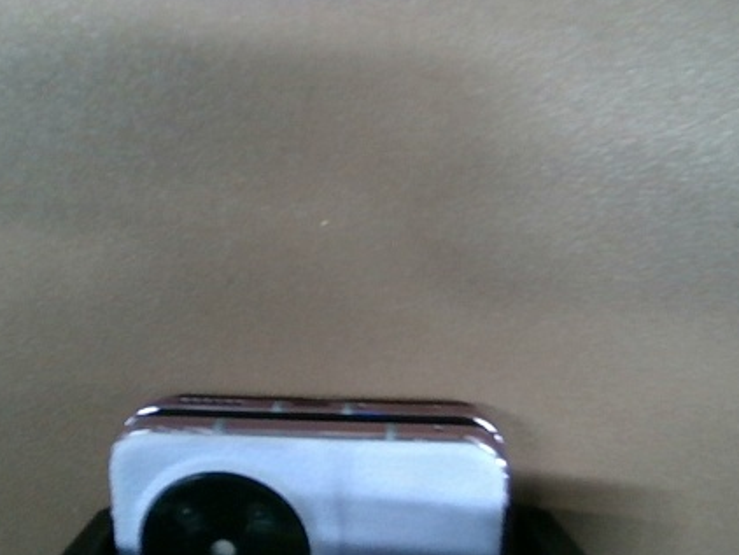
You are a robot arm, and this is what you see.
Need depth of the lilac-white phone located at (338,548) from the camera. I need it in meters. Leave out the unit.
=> 0.126
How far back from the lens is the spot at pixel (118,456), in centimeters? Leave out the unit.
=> 12.6
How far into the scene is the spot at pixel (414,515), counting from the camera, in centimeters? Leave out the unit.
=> 12.4
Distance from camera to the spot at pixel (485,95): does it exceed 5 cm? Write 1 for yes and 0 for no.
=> 1
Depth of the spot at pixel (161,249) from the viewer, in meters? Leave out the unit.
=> 0.131
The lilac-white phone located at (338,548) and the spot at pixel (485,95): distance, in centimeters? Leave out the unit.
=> 8.8
